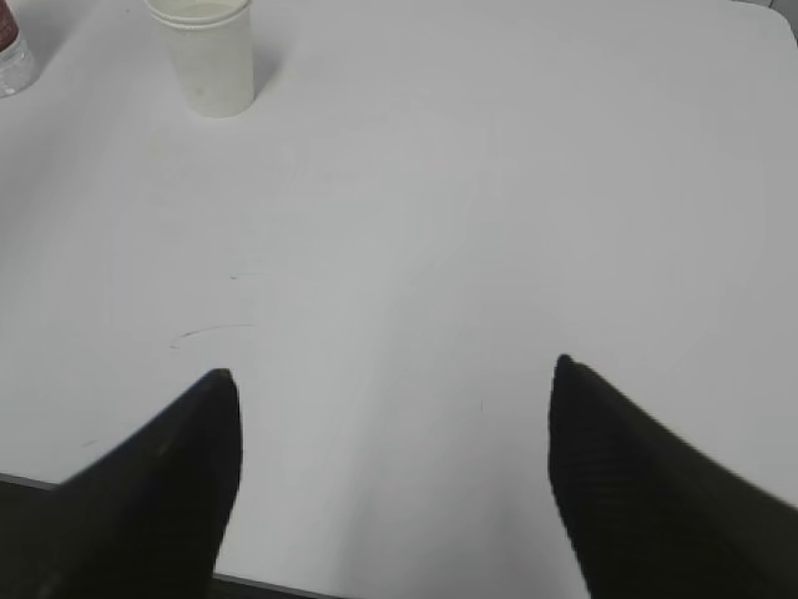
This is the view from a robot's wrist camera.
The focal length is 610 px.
(1) Left of the end effector or right of it, where's the cup? Reply in plain English.
Solution: Left.
(2) gripper pushed 600 mm where it points... still short of the cup? Return a boolean.
Solution: false
(3) How far is the cup from the tool's pointing line, up or down, in the wrist camera image? No need to be exact. Reply in plain English.
Solution: The cup is 52 mm up.
